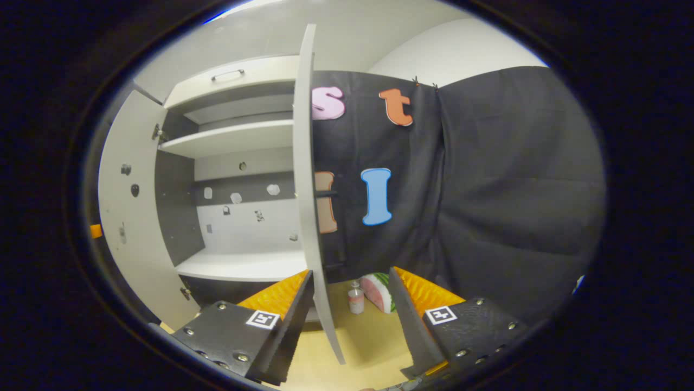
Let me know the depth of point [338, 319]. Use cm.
47.7 centimeters
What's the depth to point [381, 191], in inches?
27.3 inches
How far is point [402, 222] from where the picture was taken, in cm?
70.8 centimeters
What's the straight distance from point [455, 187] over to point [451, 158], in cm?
15.5 centimeters
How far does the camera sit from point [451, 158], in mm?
665 millimeters
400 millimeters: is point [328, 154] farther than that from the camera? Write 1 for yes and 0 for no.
1
